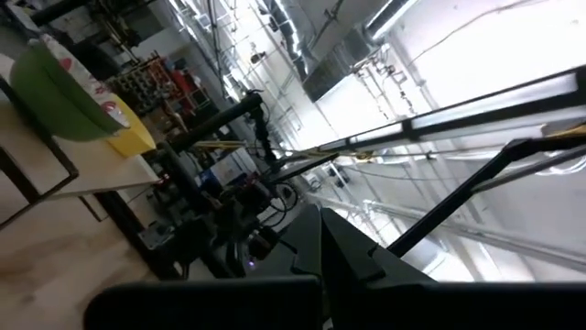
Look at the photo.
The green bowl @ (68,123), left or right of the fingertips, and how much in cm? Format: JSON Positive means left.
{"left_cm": 26.2}
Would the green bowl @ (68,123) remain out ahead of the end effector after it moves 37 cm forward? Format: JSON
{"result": false}
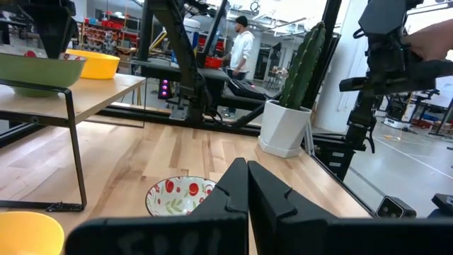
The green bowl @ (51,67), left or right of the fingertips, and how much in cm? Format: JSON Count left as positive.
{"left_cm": 25.7}
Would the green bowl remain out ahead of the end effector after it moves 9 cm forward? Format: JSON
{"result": true}
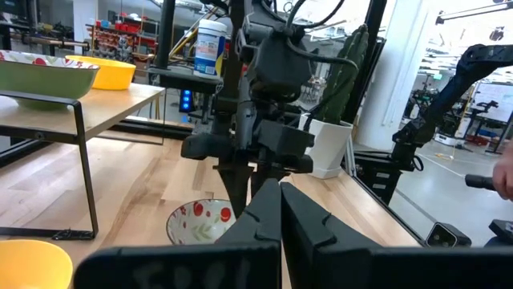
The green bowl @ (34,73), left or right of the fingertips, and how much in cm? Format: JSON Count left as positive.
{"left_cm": 27.8}
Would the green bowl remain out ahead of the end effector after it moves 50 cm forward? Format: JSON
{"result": false}
